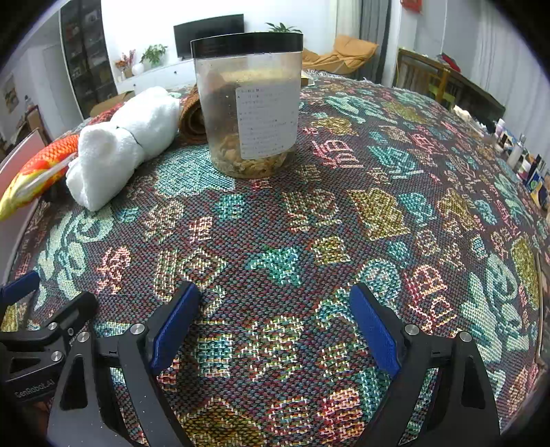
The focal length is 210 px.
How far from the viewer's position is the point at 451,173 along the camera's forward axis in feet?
0.600

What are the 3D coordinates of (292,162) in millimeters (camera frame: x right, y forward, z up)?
(17, 178, 57)

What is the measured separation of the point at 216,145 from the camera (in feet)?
0.487

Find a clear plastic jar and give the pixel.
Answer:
(250, 106)

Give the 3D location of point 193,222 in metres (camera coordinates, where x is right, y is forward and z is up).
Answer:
(-0.055, 0.139, 0.004)

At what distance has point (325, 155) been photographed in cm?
18.6

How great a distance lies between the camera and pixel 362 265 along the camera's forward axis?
0.385 feet

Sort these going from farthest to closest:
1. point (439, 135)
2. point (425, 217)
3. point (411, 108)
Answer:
point (411, 108), point (439, 135), point (425, 217)

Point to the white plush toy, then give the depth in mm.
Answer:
[120, 144], 139 mm

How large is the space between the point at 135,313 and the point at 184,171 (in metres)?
0.126

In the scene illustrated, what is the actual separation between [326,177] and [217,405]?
0.558ft

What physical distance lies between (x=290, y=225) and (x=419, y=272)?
0.093 meters

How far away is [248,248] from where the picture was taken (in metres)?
0.126

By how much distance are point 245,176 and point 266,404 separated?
0.153 metres

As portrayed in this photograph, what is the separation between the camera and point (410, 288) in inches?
4.19

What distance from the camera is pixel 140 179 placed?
0.566ft

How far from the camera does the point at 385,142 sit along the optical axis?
208 millimetres

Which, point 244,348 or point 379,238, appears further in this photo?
point 379,238

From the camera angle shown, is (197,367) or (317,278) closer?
(197,367)
